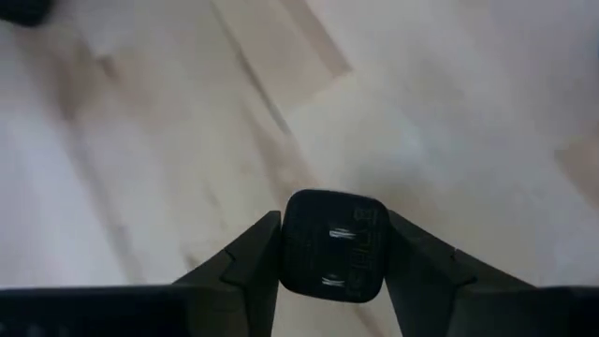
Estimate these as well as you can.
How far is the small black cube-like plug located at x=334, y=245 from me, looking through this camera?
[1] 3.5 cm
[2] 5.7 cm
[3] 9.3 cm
3
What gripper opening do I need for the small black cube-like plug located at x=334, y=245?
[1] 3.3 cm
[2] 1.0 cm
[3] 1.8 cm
1
